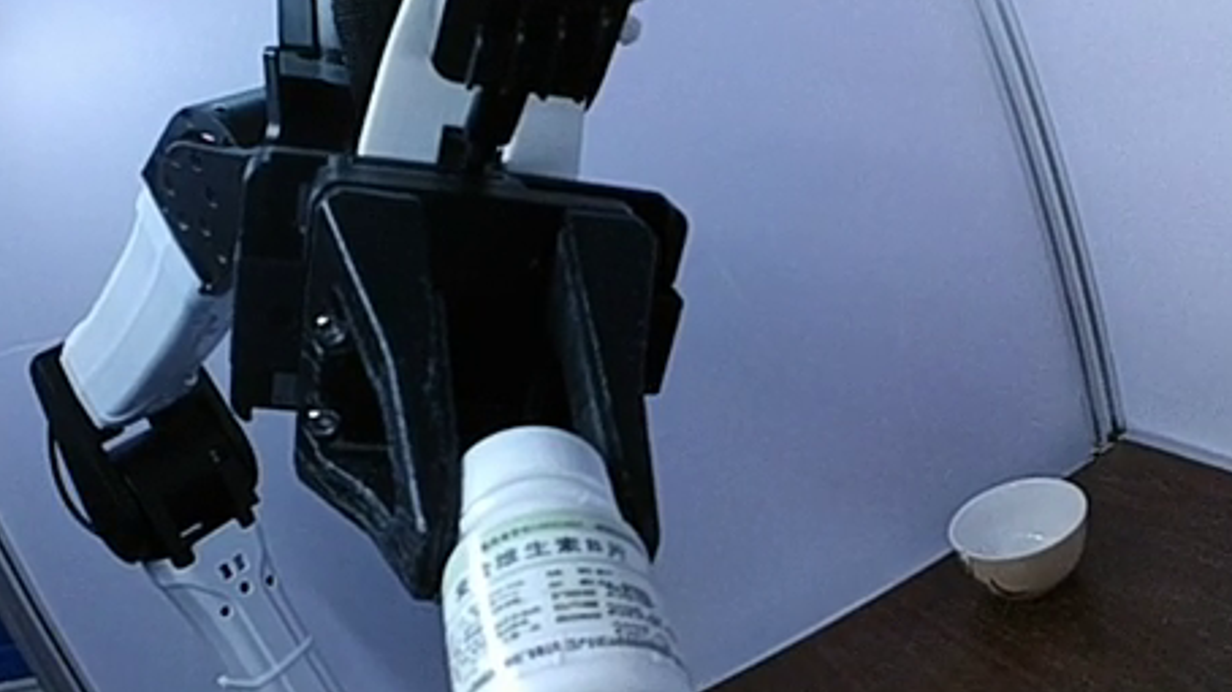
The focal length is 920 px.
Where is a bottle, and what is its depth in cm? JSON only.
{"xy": [568, 628], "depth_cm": 10.2}
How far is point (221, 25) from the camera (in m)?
0.671
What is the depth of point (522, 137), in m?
0.202
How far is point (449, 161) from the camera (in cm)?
20.8
